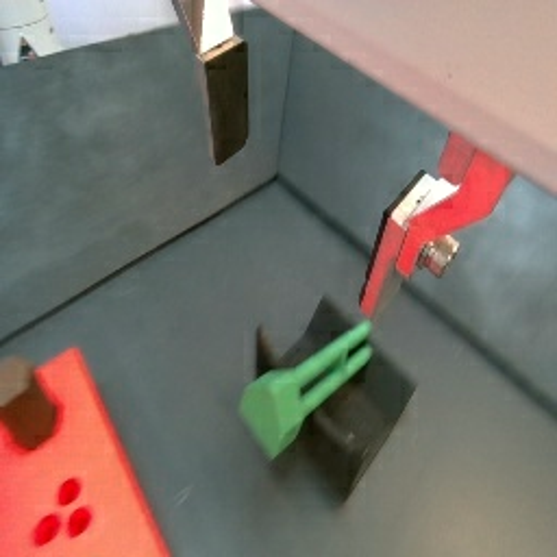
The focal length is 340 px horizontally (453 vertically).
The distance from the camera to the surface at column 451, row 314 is 416 millimeters.
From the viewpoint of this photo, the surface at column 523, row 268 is 385 millimeters away.
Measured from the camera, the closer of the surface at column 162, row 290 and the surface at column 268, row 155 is the surface at column 162, row 290.
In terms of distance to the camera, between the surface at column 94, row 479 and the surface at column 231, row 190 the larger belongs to the surface at column 231, row 190.
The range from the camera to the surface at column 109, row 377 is 356 millimeters.
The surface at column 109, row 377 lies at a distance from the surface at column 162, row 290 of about 102 millimeters.
